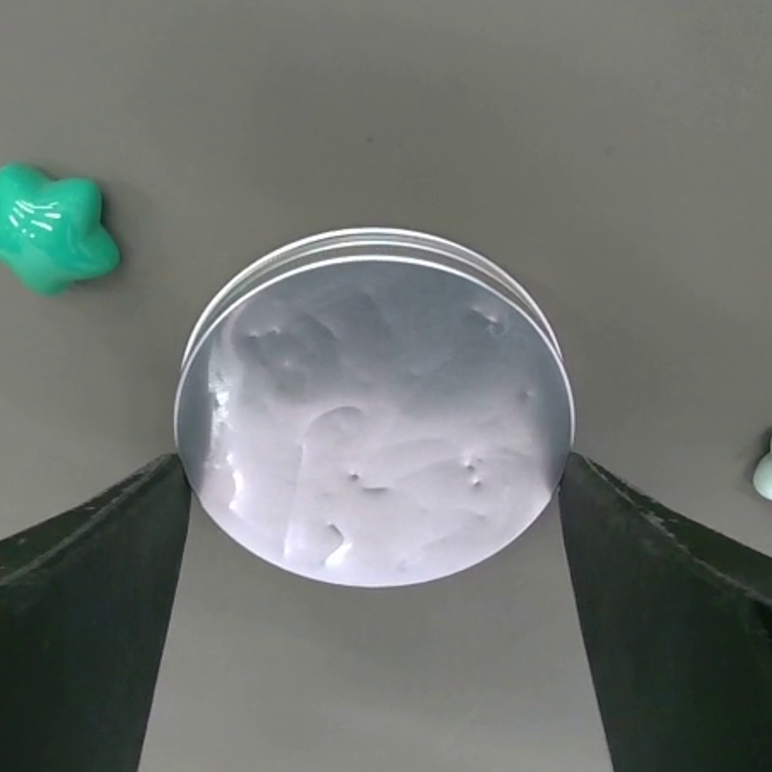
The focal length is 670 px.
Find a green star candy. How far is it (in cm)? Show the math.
Pixel: (52, 226)
Edges: (38, 293), (63, 178)
Span in pixels = √((63 - 38)² + (293 - 178)²) = 118 px
True span ≈ 2.2 cm
Distance from the camera = focal length · true span / span in pixels = 670 · 2.2 / 118 = 12.5 cm
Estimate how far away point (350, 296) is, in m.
0.121
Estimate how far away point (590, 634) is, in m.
0.127
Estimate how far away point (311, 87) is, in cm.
11.6
